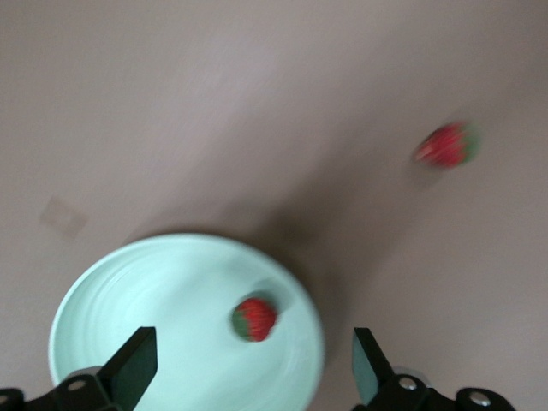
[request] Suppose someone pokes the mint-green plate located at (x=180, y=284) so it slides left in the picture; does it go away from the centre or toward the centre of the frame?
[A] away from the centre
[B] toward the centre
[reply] [A]
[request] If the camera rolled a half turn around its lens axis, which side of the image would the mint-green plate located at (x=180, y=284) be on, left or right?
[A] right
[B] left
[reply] [A]
